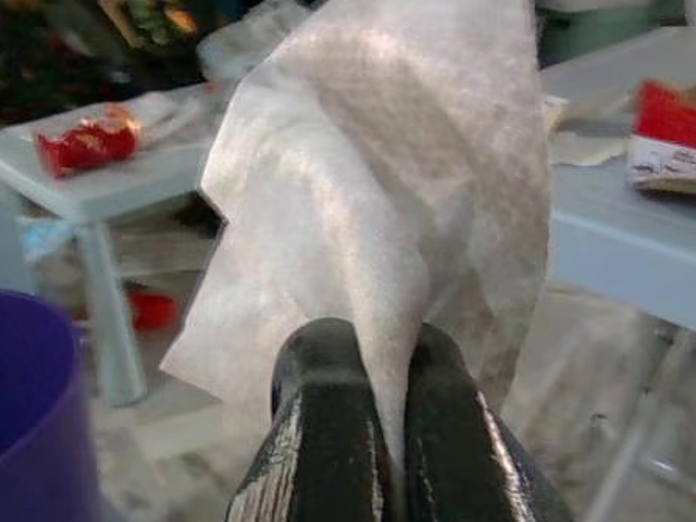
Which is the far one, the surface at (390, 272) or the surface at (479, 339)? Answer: surface at (479, 339)
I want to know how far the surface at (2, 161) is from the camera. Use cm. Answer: 128.0
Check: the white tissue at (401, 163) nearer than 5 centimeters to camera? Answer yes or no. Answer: No.
